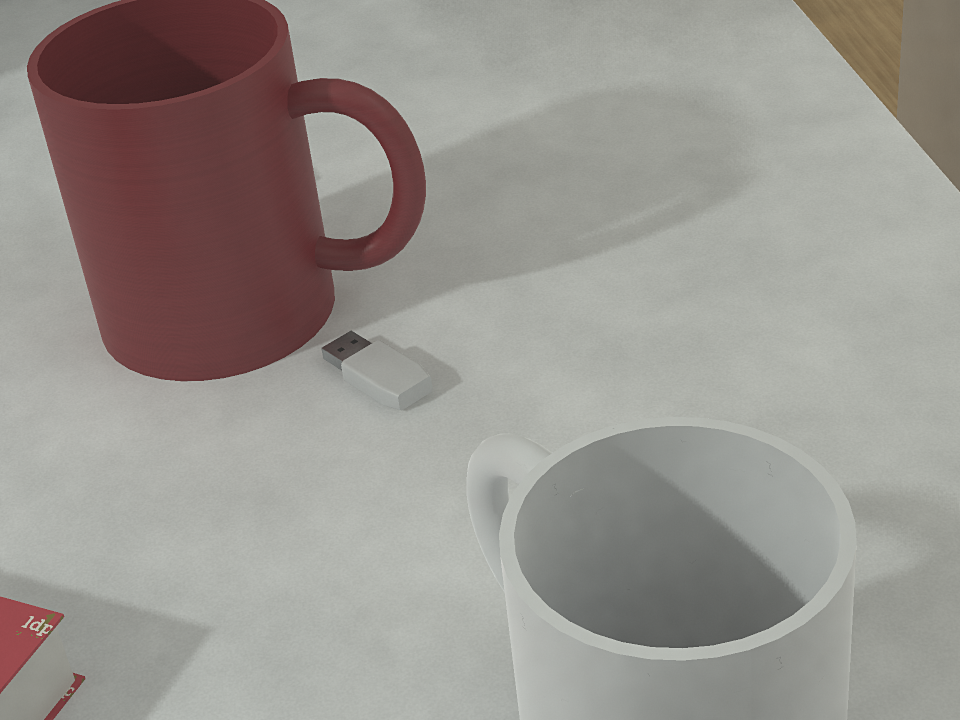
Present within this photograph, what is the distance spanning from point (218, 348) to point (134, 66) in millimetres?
95

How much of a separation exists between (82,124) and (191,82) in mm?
75

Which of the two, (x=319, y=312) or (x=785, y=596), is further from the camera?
(x=319, y=312)

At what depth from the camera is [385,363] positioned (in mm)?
506

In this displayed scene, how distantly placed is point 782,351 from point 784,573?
14.6 centimetres

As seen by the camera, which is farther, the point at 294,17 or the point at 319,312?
the point at 294,17

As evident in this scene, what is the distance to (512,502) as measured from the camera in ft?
1.130

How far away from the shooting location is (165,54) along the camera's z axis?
534 mm

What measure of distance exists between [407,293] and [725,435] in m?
0.208

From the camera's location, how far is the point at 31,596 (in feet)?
1.477

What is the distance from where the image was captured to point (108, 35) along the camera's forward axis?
522 mm

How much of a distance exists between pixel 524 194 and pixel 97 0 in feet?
0.887

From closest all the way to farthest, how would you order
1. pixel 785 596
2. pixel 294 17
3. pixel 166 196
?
pixel 785 596, pixel 166 196, pixel 294 17

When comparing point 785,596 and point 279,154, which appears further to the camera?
point 279,154

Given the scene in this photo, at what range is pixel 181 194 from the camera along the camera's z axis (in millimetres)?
481

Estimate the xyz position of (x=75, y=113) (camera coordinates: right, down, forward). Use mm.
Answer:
(-112, -68, 470)

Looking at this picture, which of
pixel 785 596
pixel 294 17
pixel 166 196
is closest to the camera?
pixel 785 596

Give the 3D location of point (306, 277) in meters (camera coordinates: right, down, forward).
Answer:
(-0.053, -0.025, 0.522)

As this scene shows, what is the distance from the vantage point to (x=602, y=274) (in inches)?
21.49

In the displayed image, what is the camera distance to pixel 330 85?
19.27 inches

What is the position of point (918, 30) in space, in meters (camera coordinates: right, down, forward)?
(0.250, -0.188, 0.967)

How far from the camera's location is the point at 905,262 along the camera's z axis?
21.07 inches

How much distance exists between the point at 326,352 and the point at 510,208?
101 mm
